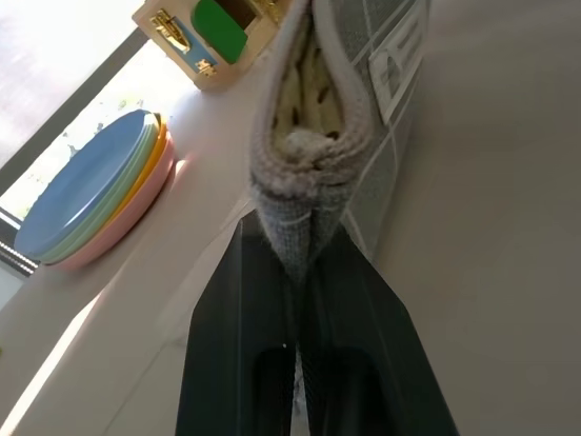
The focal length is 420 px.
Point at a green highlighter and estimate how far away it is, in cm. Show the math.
Pixel: (209, 19)
Edges: (195, 6), (241, 51)
Size in the image = √((241 - 195)² + (51 - 6)²) = 64 px
True size ≈ 6.9 cm
Depth = focal length · true size / size in the image = 420 · 6.9 / 64 = 45.3 cm
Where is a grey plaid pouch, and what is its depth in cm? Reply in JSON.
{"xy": [332, 127], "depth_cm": 6.8}
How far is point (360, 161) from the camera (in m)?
0.063
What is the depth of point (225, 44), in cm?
46.4
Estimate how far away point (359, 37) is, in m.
0.115
